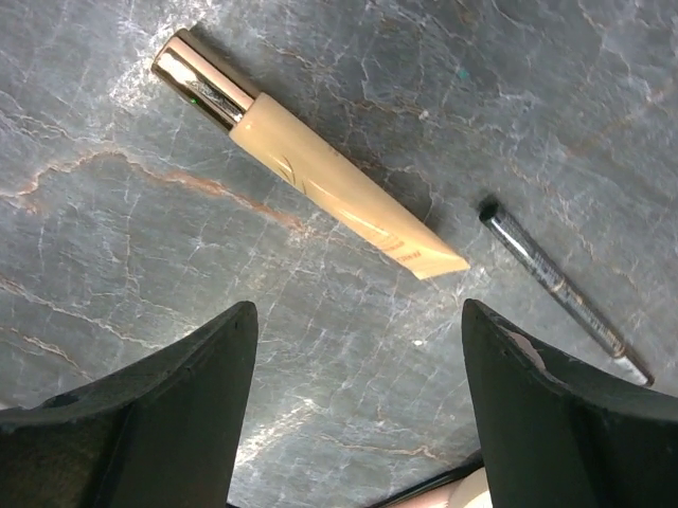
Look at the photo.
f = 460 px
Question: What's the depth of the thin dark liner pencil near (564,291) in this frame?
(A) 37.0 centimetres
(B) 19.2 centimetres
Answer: B

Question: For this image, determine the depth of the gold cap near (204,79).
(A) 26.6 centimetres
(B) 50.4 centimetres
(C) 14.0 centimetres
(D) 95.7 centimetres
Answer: C

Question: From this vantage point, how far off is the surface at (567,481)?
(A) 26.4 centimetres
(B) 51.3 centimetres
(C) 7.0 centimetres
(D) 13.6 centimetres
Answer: C

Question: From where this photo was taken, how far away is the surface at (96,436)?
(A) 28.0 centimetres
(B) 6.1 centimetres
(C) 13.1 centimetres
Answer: B

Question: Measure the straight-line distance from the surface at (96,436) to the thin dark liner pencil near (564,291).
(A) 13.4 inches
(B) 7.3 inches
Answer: B

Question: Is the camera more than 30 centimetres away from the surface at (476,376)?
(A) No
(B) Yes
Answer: A

